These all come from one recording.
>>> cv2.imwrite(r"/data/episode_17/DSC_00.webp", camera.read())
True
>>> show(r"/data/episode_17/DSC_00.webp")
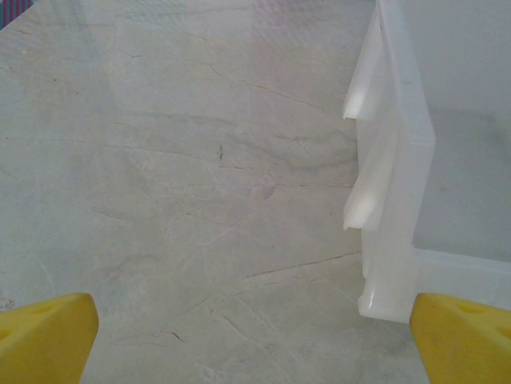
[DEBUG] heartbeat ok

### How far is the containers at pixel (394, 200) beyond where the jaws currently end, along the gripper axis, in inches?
0.9 in

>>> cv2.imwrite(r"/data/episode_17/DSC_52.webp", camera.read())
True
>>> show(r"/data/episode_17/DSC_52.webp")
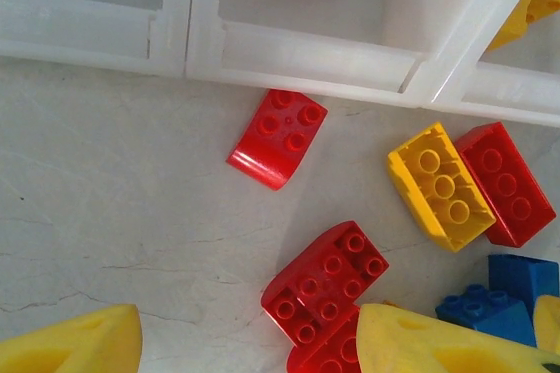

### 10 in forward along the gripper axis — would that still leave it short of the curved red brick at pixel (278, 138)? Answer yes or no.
No

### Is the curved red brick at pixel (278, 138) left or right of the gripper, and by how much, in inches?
0.6 in to the right

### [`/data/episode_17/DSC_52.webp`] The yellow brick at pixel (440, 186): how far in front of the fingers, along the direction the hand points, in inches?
4.8 in

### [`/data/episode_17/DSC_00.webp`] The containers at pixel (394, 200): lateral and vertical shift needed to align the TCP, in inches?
1.8 in to the right, 1.0 in up

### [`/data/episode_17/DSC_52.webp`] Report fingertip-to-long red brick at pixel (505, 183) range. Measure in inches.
7.6 in

